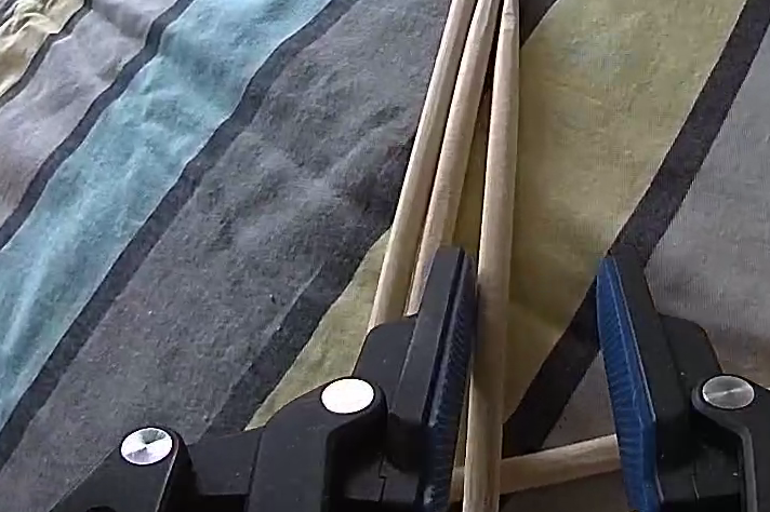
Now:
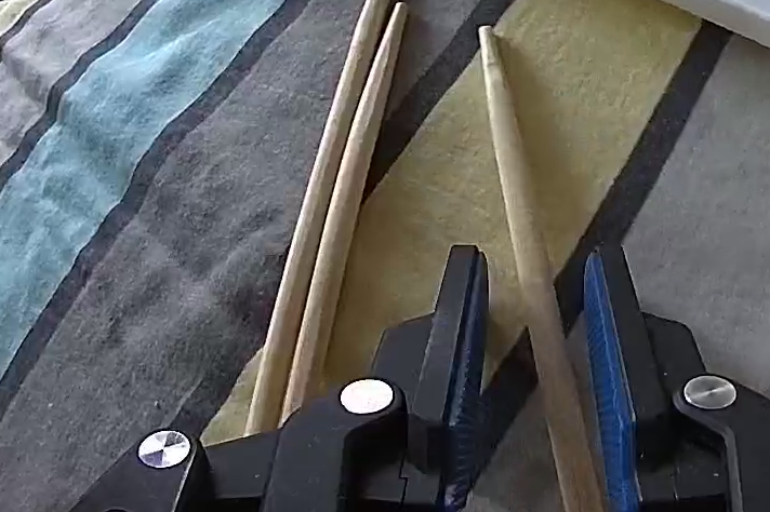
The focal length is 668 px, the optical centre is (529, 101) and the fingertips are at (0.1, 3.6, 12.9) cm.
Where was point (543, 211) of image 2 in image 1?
[648, 99]
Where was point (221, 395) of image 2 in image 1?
[342, 281]
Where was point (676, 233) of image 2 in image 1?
out of view
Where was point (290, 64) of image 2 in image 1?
out of view
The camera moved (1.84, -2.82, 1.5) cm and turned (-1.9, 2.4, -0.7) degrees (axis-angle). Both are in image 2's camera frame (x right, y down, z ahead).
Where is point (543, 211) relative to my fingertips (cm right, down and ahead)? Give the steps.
In image 1: (648, 99)
Lens distortion: small
Without the rotation = (648, 99) rotated by (1.9, -2.4, 0.7) degrees = (620, 78)
Shift in y = 78 − 211 = -133 px
Pixels from centre = 78 − 101 = -23 px
Depth = (focal length × move down − pixels from centre × move ahead) / shift = (668 × (-2.82) − (-23) × 1.5) / (-133) = (-1883.76 − (-34.5)) / (-133) = -1849.26 / (-133) = 13.9 cm
Right of the camera = (x − centre x) × depth / focal length = (543 − 529) × 13.9 / 668 = 0.3 cm
Down from the camera = (y − centre y) × depth / focal length = (211 − 101) × 13.9 / 668 = 2.3 cm
From the fingertips = (right, down, depth) − fingertips = (0.3, 2.3, 13.9) − (0.1, 3.6, 12.9) = (0.2, -1.3, 1.0) cm
Between the fingers? maybe
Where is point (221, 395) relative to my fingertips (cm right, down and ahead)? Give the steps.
In image 1: (342, 281)
Lens distortion: too large to triangulate
Depth by eye ≈ 11.8 cm
Right of the camera ≈ -6.4 cm
Down from the camera ≈ 6.1 cm
From the fingertips = (right, down, depth) − fingertips = (-6.4, 6.1, 11.8) − (0.1, 3.6, 12.9) = (-6.5, 2.5, -1.1) cm
Between the fingers? no
